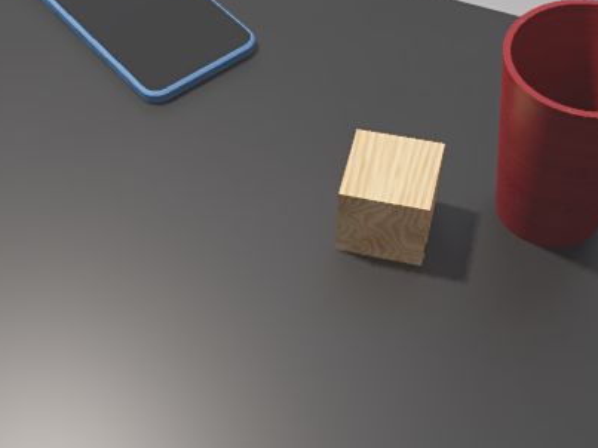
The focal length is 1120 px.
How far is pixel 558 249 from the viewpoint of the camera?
0.53m

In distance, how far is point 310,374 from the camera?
488 millimetres

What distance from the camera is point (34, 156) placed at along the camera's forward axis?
56.8 cm

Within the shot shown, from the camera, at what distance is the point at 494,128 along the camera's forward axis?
0.58m

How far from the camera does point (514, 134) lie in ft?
1.60

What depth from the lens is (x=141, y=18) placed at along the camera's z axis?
2.041 feet

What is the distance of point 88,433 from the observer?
46.8 centimetres

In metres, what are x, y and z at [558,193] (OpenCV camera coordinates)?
(0.111, -0.013, 0.497)

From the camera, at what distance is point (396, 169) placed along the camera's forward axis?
20.05 inches

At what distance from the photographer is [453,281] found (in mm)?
521
